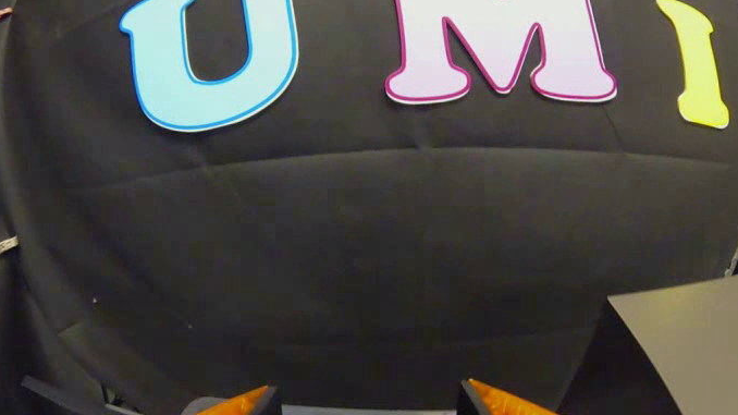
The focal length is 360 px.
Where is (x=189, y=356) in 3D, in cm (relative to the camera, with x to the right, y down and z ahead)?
(-39.3, 35.8, 63.8)

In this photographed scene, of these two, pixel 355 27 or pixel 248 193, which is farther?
pixel 248 193

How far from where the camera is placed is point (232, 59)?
1.474 feet

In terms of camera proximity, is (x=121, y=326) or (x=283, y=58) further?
(x=121, y=326)

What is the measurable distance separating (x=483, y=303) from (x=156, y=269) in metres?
0.590

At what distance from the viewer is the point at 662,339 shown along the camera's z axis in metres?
0.127

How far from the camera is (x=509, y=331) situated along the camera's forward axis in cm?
56.1

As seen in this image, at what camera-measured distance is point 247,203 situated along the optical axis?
52.0cm

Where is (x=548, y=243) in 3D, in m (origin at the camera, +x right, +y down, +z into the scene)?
(0.280, 0.058, 0.506)

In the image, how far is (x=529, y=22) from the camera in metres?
0.404

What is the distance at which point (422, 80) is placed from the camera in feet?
1.470

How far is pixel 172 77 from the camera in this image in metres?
0.459

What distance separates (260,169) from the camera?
1.647 feet

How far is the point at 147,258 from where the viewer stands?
56.4cm

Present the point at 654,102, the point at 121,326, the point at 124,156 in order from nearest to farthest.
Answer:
1. the point at 654,102
2. the point at 124,156
3. the point at 121,326

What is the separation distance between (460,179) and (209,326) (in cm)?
54.4

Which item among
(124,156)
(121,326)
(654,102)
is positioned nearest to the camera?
(654,102)

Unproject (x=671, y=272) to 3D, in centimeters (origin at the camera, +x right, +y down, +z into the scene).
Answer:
(59.5, 12.3, 50.2)

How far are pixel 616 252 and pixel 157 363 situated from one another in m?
1.005

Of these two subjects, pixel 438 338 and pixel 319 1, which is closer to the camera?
pixel 319 1

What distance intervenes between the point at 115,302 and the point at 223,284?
312mm

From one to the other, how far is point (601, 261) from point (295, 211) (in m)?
0.512

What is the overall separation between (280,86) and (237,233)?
0.265 meters
